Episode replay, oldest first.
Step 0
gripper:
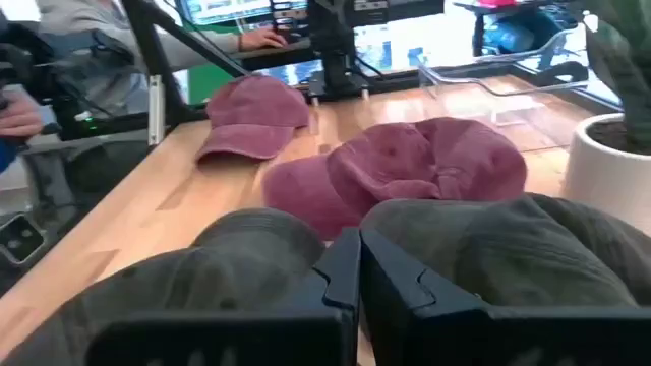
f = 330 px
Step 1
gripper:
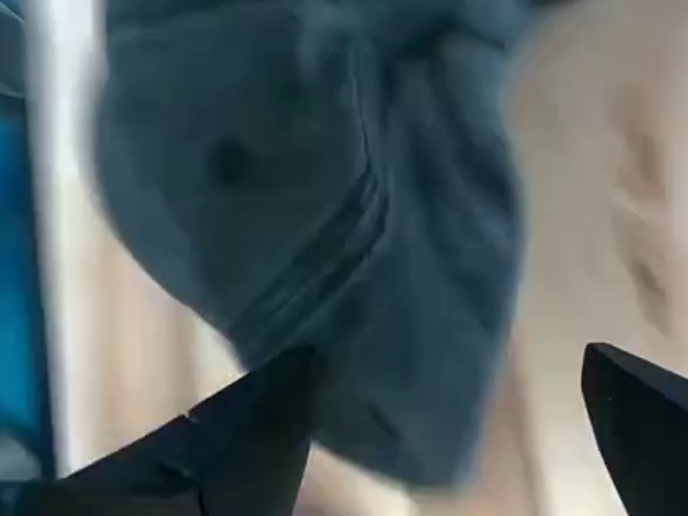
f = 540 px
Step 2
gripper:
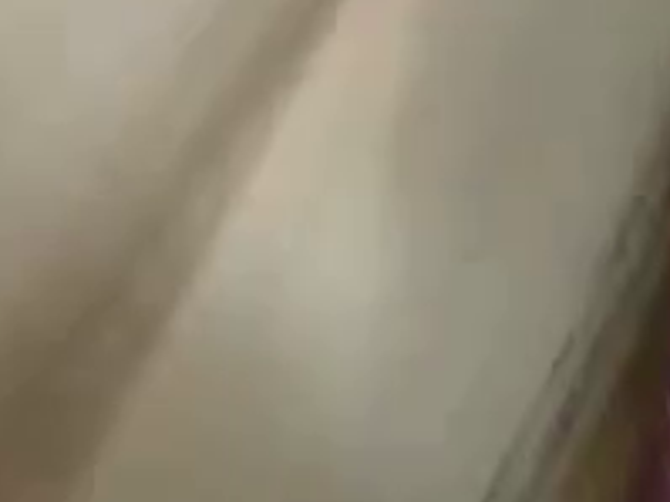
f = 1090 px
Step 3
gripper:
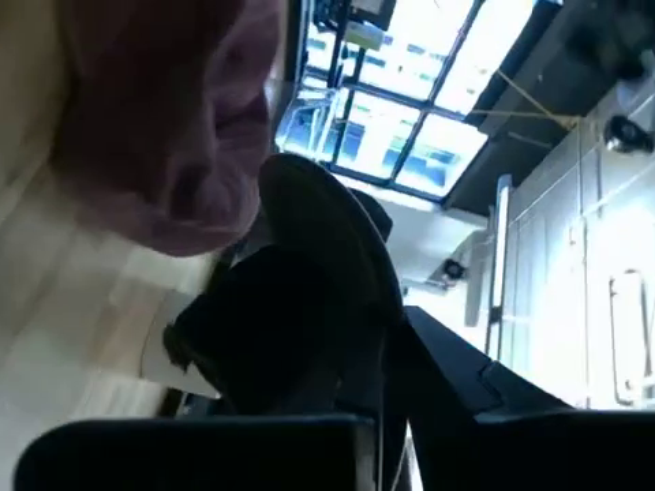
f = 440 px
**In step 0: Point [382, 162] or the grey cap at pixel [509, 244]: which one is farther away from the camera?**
Point [382, 162]

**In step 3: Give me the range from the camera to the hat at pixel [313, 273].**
Approximately 14.6 centimeters

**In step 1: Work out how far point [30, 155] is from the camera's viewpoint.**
Approximately 29.6 centimeters

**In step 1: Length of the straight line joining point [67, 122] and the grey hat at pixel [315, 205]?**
Approximately 21.0 centimeters

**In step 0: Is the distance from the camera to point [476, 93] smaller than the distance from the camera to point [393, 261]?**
No

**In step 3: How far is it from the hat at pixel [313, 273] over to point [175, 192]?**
Approximately 14.0 centimeters

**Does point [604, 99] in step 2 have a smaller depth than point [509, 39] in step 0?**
Yes

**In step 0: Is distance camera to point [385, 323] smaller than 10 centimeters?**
Yes

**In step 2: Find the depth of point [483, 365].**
Approximately 11.2 centimeters

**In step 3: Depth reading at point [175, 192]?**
Approximately 25.3 centimeters

